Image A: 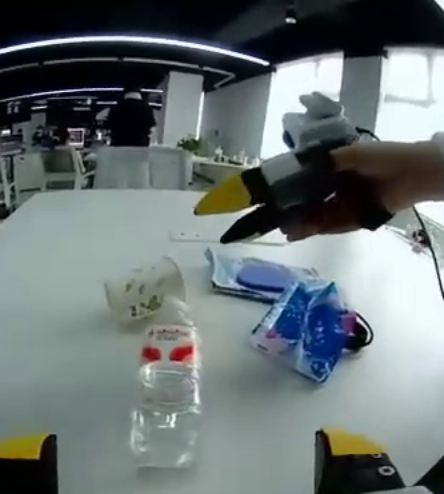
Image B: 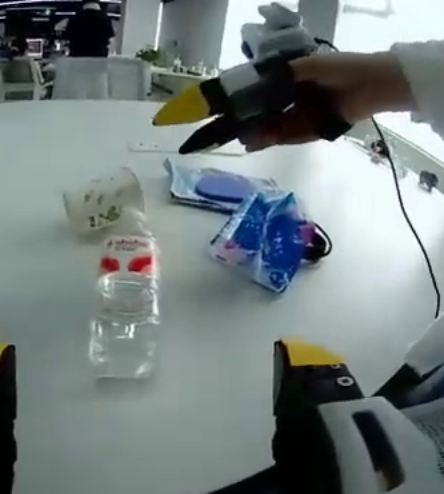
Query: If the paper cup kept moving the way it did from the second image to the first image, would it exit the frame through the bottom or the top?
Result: the bottom
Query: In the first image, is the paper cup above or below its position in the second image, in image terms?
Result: below
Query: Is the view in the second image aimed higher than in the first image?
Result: no
